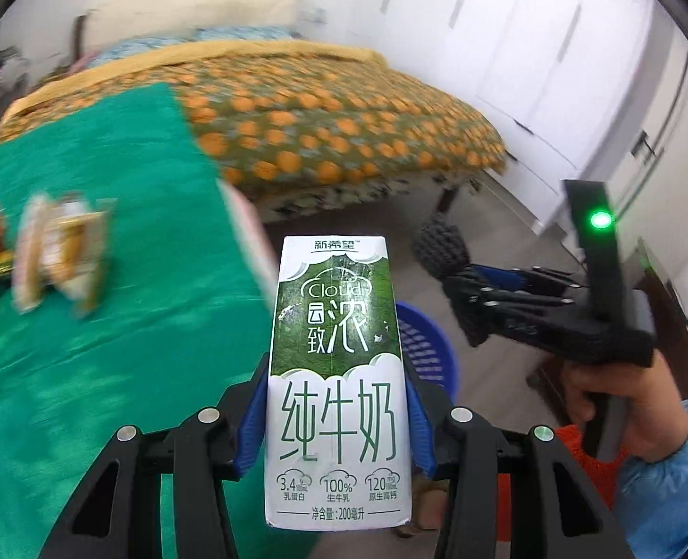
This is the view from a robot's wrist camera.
Point to the tablecloth, then give the depth in mm.
(x=105, y=309), 156 millimeters

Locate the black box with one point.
Black box not visible.

Where in the image do you see a stiff carton, and how far from the camera (in mm)?
(x=338, y=377), 95 millimeters

distance the surface at (x=509, y=361) and the surface at (x=419, y=422)
935 millimeters.

What's the distance from my viewpoint to the surface at (x=346, y=82)?
726 millimeters.

